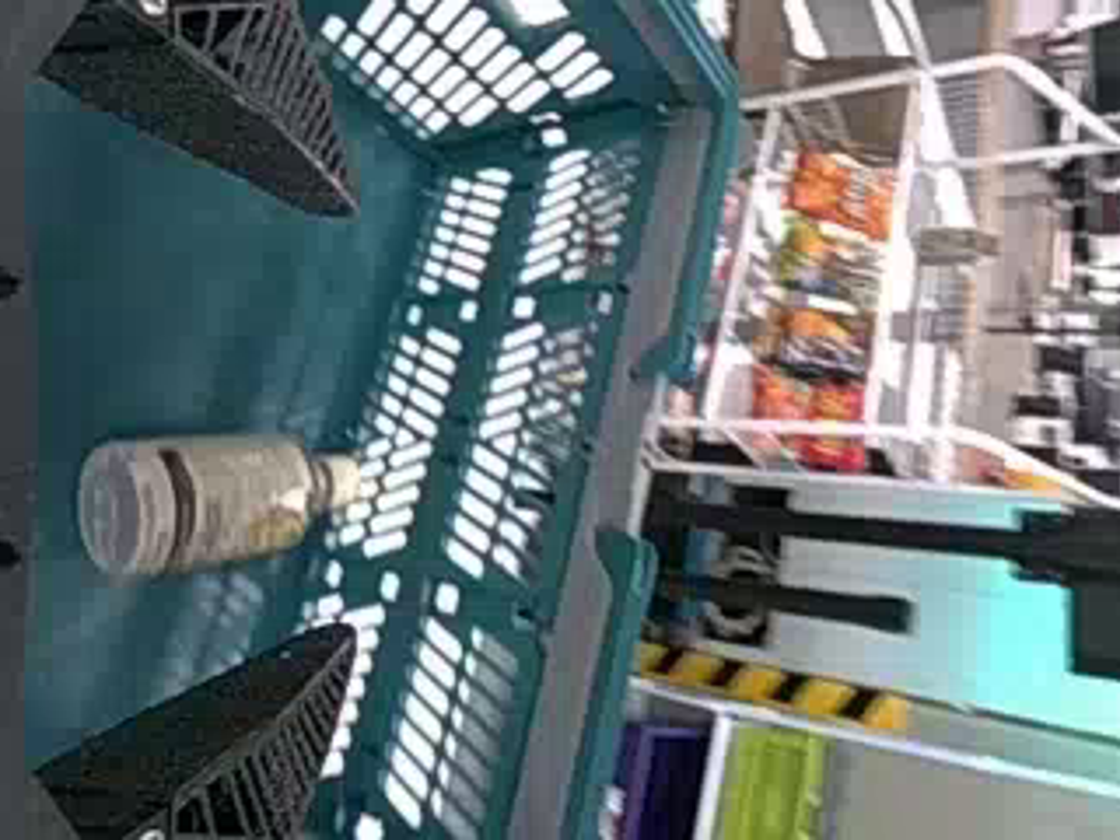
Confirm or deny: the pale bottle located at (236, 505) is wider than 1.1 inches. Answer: Yes
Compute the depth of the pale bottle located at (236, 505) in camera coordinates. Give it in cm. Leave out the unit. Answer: 38.2
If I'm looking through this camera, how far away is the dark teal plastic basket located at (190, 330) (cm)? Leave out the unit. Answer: 41.0
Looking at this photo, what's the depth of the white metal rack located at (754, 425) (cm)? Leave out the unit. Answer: 120.4
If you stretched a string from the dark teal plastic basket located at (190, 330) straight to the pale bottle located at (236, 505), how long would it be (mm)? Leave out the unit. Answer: 105
